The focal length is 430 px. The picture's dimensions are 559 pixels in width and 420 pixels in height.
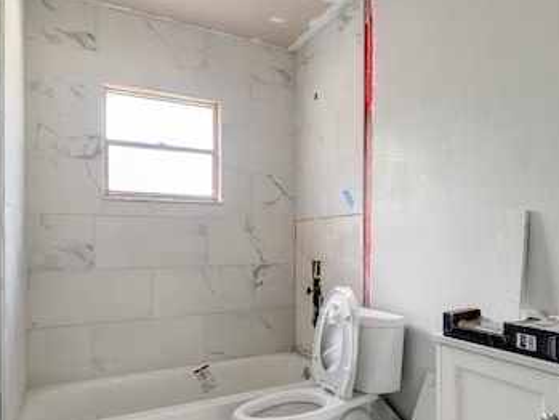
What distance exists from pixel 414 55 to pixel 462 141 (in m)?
0.60

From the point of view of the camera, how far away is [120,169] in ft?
10.1

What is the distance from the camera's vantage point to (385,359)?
2.06m

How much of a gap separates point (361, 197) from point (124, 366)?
1824 mm

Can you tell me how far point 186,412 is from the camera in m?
2.25

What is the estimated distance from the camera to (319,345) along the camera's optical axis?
2.29 meters

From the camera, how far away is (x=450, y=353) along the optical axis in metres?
1.26

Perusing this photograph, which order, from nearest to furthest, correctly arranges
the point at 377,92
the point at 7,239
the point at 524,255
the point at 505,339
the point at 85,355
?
the point at 505,339 < the point at 524,255 < the point at 7,239 < the point at 377,92 < the point at 85,355

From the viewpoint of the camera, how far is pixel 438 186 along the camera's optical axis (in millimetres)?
1935

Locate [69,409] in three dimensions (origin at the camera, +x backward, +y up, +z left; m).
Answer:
(-2.66, -1.13, 1.14)

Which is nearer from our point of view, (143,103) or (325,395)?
(325,395)

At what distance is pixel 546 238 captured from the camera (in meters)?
1.40

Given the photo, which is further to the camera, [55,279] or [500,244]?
[55,279]

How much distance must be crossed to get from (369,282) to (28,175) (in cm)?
206

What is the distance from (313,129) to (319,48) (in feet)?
1.80

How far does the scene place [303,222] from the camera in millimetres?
3253

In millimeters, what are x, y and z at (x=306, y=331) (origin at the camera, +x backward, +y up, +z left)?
(-3101, -878, -219)

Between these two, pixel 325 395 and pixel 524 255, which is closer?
pixel 524 255

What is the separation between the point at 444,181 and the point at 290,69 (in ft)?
6.33

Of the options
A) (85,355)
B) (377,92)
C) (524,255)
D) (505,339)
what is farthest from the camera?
(85,355)

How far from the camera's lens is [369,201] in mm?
2469

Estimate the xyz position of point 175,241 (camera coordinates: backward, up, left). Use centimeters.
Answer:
(-309, -22, 66)

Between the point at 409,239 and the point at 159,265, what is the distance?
67.1 inches
